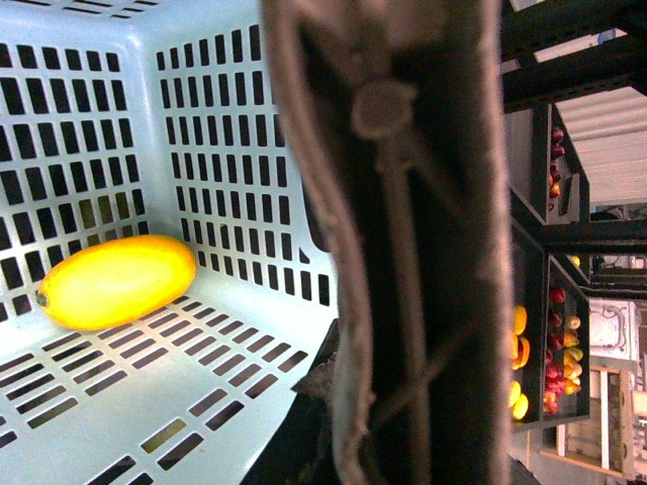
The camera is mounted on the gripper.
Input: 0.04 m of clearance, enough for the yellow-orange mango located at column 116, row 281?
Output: Nope
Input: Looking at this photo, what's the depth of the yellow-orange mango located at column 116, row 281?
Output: 27.3 cm
